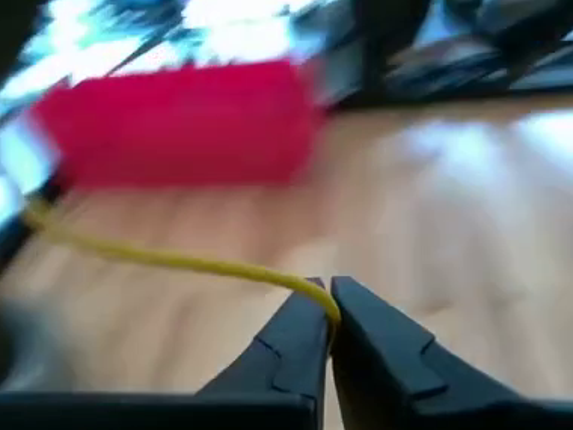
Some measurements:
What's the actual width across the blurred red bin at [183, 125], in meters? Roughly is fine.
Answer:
About 0.13m.
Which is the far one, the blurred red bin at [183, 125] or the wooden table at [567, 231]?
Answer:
the blurred red bin
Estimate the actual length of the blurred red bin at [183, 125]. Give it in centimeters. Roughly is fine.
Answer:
It comes to about 29cm.
